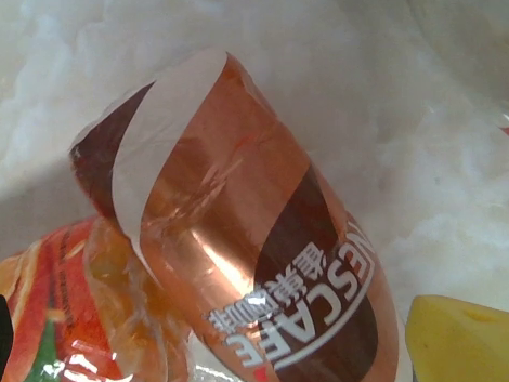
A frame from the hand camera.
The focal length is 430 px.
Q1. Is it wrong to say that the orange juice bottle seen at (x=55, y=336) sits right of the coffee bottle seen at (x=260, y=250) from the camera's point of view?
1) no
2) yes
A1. 2

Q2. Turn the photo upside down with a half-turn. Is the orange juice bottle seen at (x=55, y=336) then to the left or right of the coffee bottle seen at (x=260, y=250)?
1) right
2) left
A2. 1

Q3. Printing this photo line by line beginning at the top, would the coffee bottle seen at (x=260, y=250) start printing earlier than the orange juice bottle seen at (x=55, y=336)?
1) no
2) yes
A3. 2

